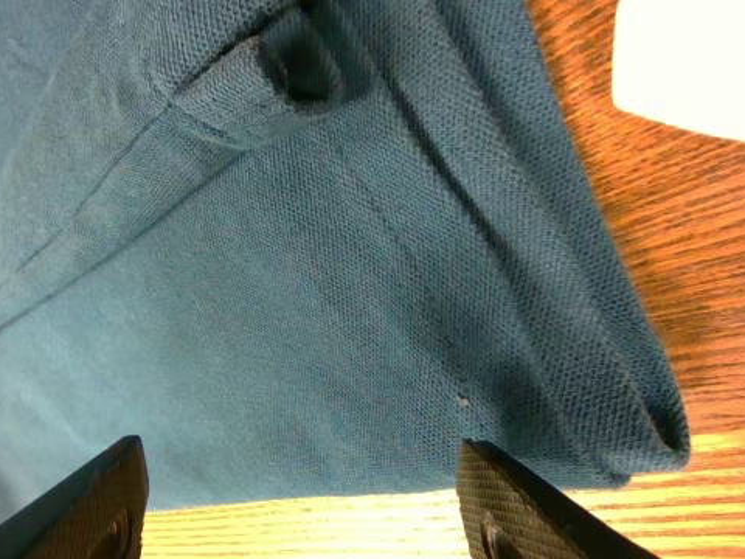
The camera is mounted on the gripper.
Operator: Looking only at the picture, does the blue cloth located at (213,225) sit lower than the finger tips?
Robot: No.
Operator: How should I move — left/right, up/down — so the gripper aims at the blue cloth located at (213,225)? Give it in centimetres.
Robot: Left 2.7 centimeters, up 2.7 centimeters.
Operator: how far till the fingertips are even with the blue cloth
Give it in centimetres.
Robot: 5.8 centimeters.
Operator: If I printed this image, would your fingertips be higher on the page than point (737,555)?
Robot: Yes.
